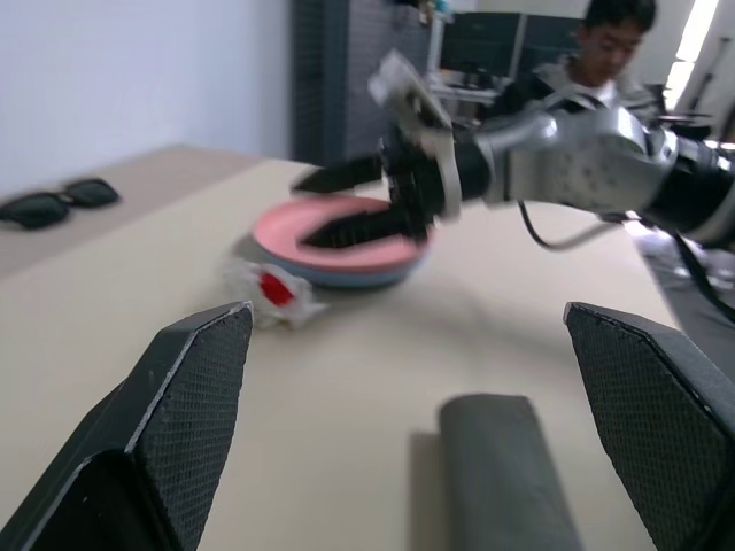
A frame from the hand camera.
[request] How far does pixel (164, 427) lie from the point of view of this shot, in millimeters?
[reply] roughly 63 millimeters
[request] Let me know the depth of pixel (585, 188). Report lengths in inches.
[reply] roughly 12.8 inches
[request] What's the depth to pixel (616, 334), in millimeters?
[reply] roughly 82 millimeters
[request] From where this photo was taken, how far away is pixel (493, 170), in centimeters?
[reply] roughly 33.6 centimeters
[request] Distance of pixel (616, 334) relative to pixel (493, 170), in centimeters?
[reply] roughly 27.4 centimeters
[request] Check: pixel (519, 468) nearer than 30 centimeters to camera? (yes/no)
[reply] yes
